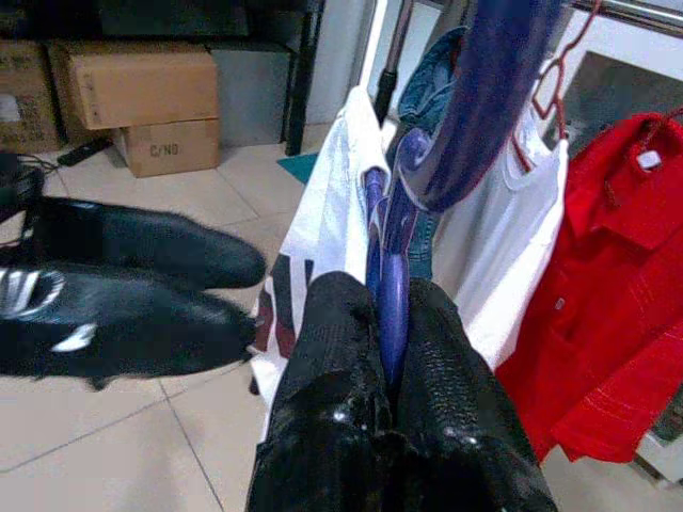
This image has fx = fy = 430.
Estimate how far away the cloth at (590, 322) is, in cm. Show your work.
True size ≈ 35.2 cm
Edges: (590, 146), (590, 456)
Size in pixels = 456 − 146 = 310 px
Distance from the camera = focal length × true size / size in pixels = 430 × 35.2 / 310 = 48.8 cm
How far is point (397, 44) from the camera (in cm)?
62.1
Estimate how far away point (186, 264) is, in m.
0.155
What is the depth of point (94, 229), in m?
0.146
